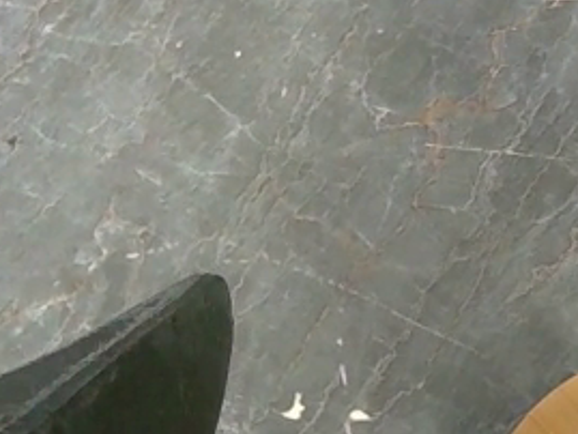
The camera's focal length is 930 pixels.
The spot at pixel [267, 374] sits 15.1 in from the camera.
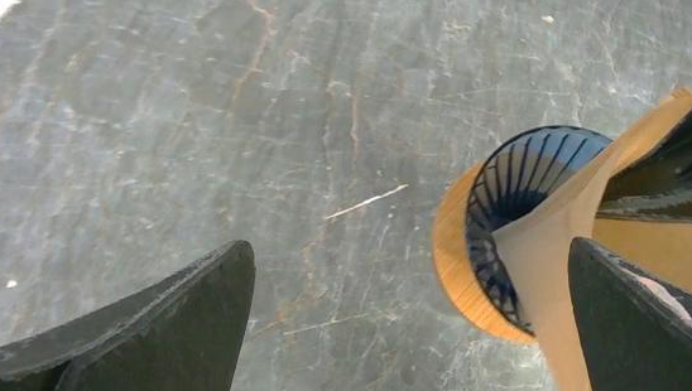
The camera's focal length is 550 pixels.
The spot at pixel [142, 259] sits 16.3 in from the camera.
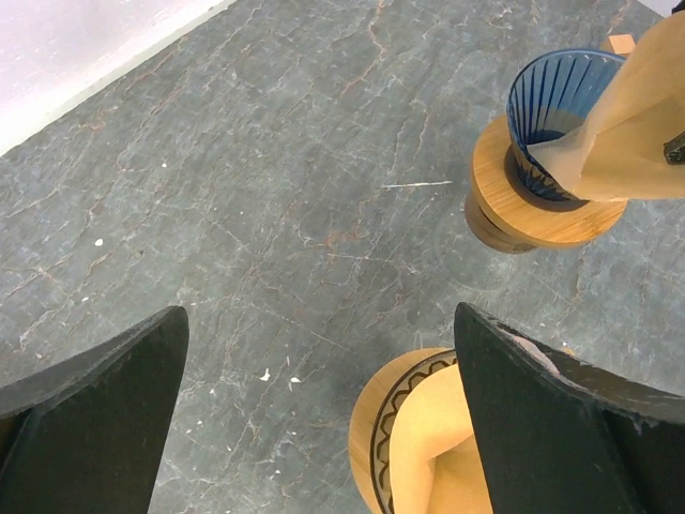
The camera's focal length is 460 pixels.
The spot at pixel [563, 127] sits 12.0 in from the camera.
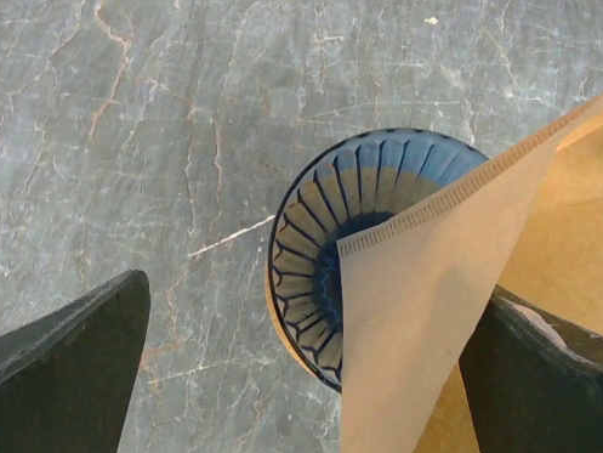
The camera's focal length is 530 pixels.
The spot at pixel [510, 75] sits 16.1 in from the camera.
